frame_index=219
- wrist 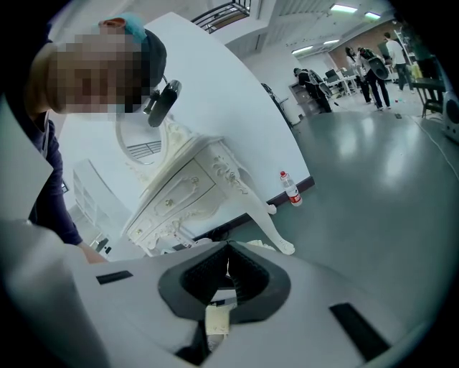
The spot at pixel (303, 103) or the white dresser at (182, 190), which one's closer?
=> white dresser at (182, 190)
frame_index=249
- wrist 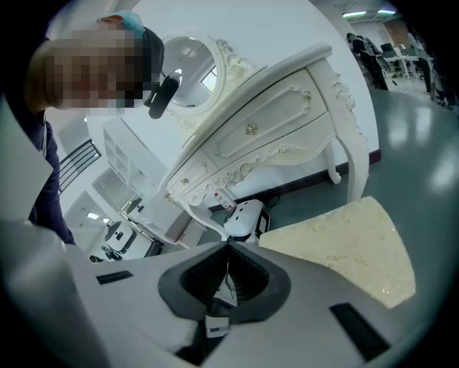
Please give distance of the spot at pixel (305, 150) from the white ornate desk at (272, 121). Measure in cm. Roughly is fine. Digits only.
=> 12
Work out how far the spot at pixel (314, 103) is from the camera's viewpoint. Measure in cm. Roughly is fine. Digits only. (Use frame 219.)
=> 220
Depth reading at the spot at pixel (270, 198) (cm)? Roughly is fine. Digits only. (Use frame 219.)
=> 83
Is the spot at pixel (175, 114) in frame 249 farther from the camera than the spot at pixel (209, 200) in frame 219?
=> yes
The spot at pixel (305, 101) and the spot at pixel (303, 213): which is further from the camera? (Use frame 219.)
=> spot at pixel (305, 101)
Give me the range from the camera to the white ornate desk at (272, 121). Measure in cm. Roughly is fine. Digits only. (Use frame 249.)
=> 23
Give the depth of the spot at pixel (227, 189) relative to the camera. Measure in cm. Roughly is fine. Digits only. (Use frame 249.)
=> 107
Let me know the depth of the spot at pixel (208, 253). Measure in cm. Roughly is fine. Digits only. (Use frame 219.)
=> 8
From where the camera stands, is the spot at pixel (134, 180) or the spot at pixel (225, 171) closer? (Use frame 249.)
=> spot at pixel (225, 171)
